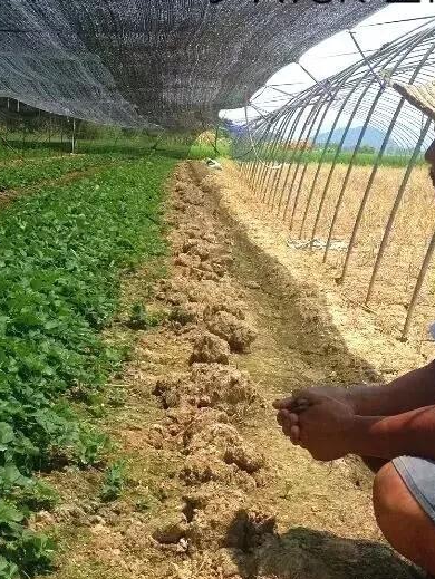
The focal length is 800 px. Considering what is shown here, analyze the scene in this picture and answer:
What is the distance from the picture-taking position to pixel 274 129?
73.0 feet

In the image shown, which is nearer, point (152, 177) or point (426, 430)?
point (426, 430)

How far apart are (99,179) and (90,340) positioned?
13.2 metres

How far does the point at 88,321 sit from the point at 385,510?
11.2 feet

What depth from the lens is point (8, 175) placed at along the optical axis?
1665 cm

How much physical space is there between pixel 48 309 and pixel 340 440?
2.65 metres

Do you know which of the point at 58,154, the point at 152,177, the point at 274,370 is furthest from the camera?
the point at 58,154

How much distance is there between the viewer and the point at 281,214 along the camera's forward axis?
1766cm

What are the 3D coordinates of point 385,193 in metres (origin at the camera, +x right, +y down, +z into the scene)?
(4.18, -2.37, 20.61)

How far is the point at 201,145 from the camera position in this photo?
52.0 metres

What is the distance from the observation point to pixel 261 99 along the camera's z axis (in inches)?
755

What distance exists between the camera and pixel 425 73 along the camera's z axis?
10.6 m

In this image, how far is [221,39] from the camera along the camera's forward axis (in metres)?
9.21

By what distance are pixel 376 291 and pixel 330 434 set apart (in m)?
6.37

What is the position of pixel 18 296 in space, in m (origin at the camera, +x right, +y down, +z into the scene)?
(-1.12, 0.04, 4.44)

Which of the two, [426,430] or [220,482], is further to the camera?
[220,482]

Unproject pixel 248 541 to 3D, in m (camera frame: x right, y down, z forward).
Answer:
(0.12, 1.00, 3.12)

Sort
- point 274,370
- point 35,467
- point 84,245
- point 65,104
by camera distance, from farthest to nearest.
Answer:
point 65,104 → point 84,245 → point 274,370 → point 35,467

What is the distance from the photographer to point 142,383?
16.3 feet

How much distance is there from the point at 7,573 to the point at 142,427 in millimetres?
1999

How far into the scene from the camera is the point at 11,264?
18.0 feet

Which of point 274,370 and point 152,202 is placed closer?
point 274,370

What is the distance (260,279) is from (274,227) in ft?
18.2
